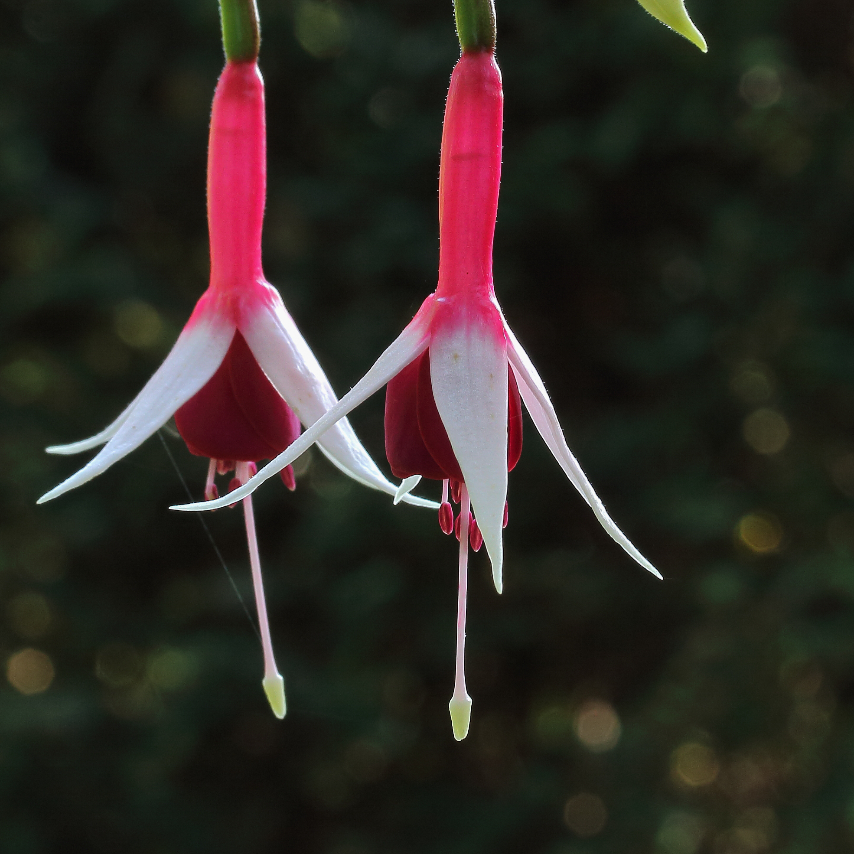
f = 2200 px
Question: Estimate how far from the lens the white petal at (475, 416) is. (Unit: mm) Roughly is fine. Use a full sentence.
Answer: Measured from the camera, the white petal at (475, 416) is 213 millimeters away.

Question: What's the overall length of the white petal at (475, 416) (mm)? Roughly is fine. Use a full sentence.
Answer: The maximum extent of the white petal at (475, 416) is roughly 27 millimeters.

